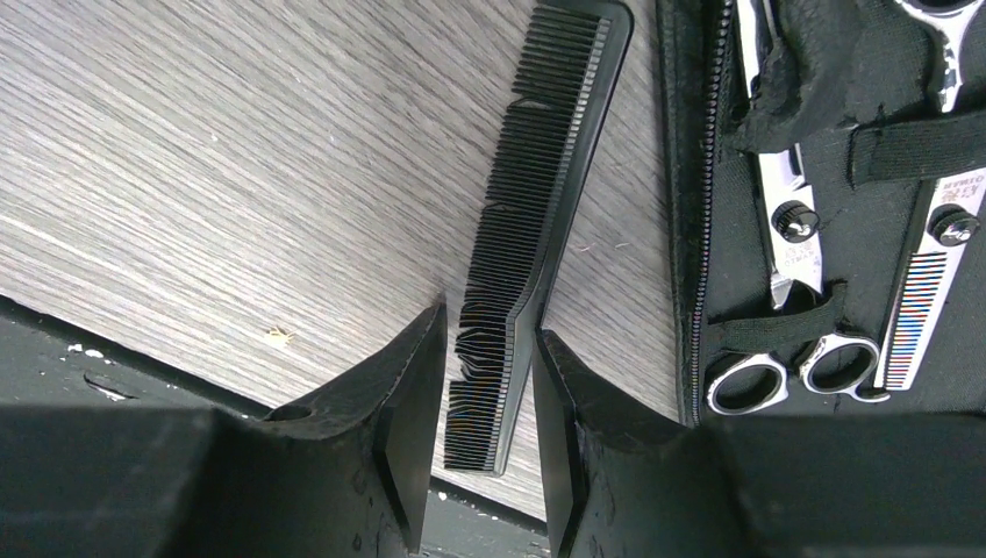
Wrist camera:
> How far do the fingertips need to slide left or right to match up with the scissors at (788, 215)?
right 7.2 cm
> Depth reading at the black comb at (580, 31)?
around 10.2 cm
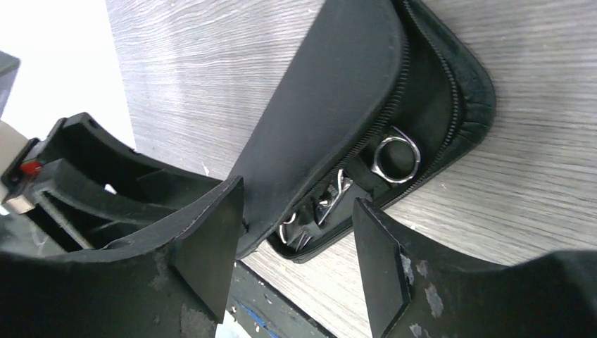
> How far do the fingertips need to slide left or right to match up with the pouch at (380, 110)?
right 4.0 cm
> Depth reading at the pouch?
around 14.1 cm
